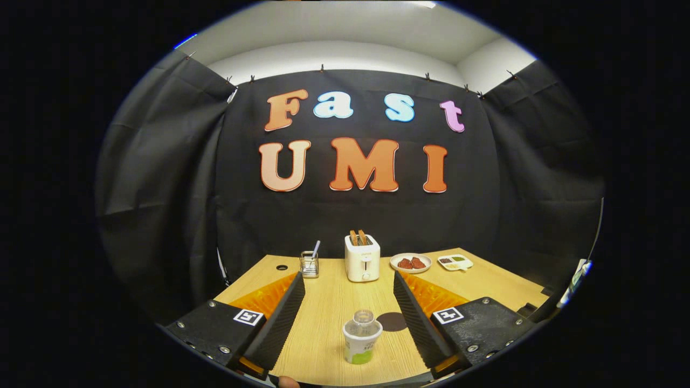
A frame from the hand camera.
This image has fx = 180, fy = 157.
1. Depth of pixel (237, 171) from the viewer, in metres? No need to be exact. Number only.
0.87
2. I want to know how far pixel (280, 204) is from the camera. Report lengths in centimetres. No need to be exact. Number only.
88
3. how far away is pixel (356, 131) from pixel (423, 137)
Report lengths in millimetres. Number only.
396
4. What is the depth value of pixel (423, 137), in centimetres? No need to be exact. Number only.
91
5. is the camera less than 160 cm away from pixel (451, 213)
yep
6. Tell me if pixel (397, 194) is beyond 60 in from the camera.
nope
